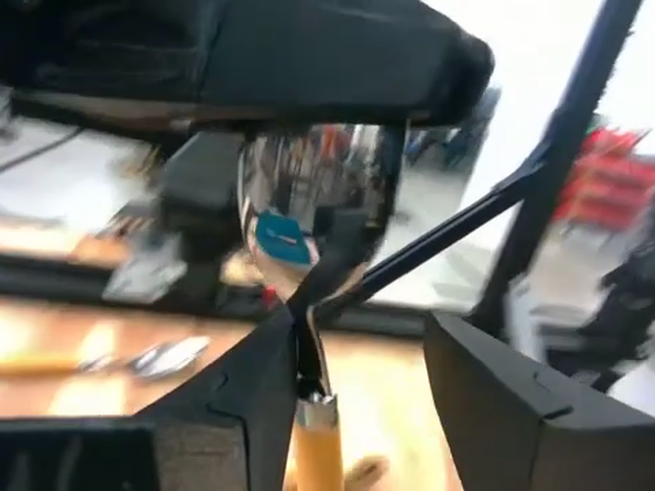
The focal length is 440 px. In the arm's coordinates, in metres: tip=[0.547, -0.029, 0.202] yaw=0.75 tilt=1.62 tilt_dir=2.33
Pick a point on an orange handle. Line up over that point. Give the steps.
Orange handle: at (318, 453)
Where the gripper would land: below the image
Gap right in the image ≈ -0.006 m
Gap up in the image ≈ -0.018 m (measured in the arm's xy plane; from this camera angle, the point appears above the landing spot)
Image right, in the arm's axes = (cos(yaw), sin(yaw)) = (cos(0.75), sin(0.75)) = (0.732, 0.682)
Image up, in the arm's axes = (-sin(yaw), cos(yaw)) = (-0.682, 0.732)
Move = gap right × image right + gap up × image up = -0.006 × (0.732, 0.682) + (-0.018) × (-0.682, 0.732) = (0.008, -0.017) m
New position = tip + move = (0.547, -0.029) + (0.008, -0.017) = (0.555, -0.046) m
Length of the move = √(0.008² + (-0.017)²) = 0.019 m
Lined up already (within 0.02 m)? 0.019 < 0.02, so yes
